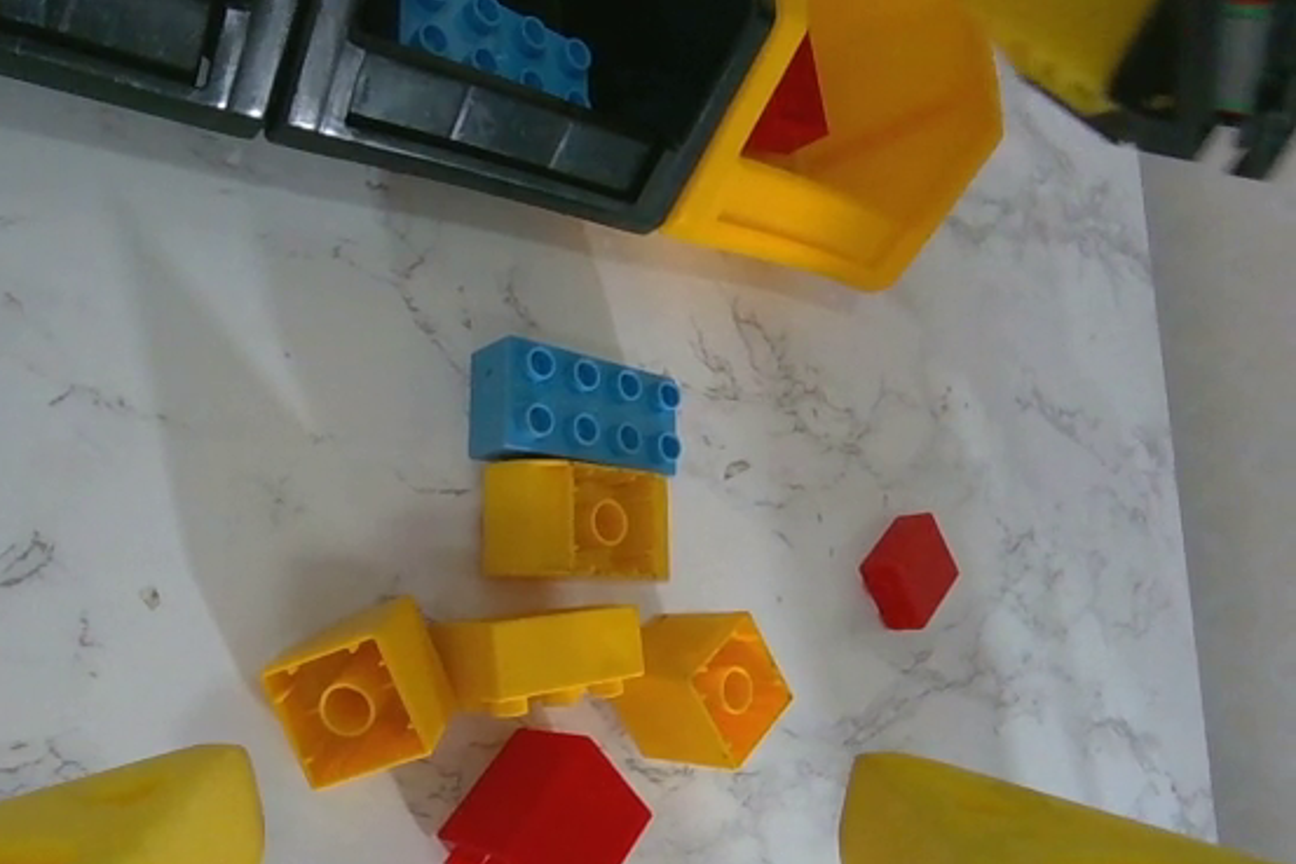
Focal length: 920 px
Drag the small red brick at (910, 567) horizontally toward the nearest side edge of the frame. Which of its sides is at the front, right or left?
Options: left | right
right
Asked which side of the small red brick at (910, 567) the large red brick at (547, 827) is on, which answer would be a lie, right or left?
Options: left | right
right
